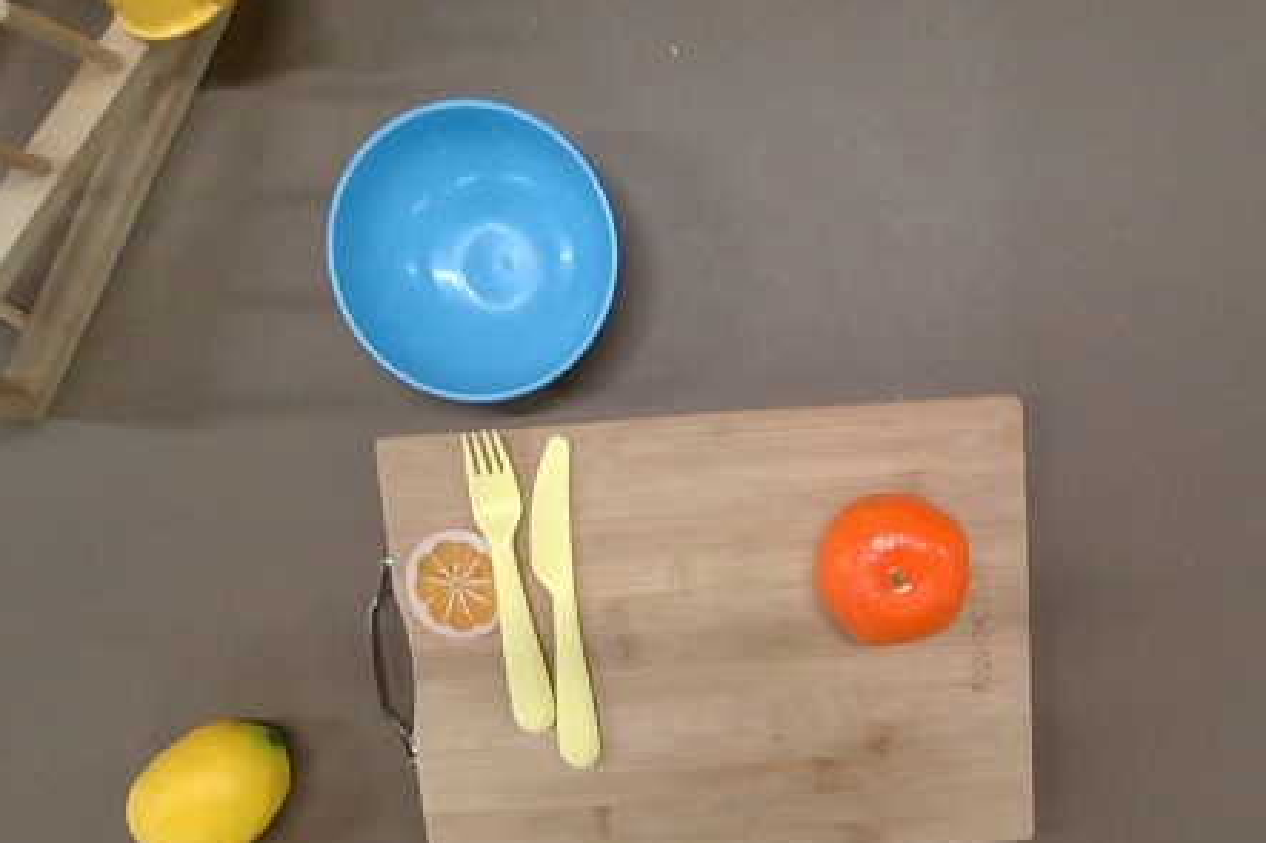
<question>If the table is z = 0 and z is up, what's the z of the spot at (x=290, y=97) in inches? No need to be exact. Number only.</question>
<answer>0</answer>
